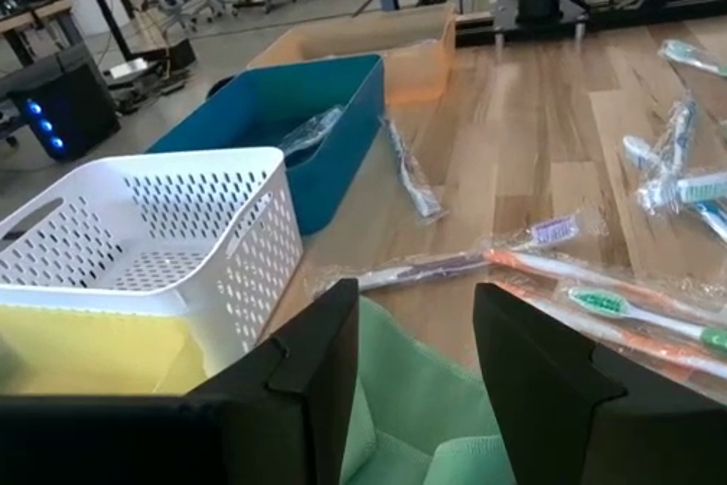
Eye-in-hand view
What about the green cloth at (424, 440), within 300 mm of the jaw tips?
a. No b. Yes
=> b
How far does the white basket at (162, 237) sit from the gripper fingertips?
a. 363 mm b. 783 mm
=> a
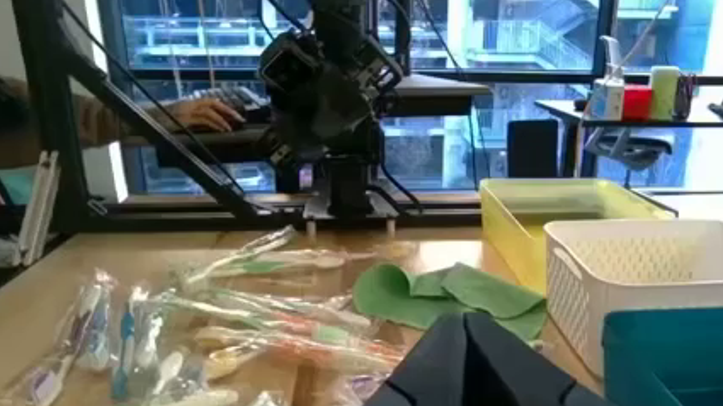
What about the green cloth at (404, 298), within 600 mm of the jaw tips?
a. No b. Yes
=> b
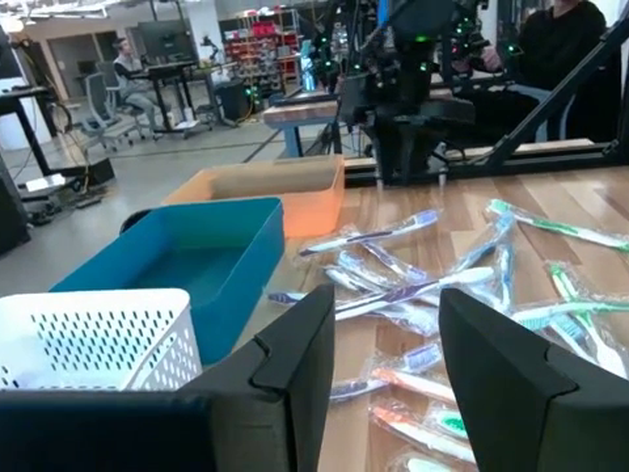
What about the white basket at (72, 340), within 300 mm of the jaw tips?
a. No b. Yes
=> a
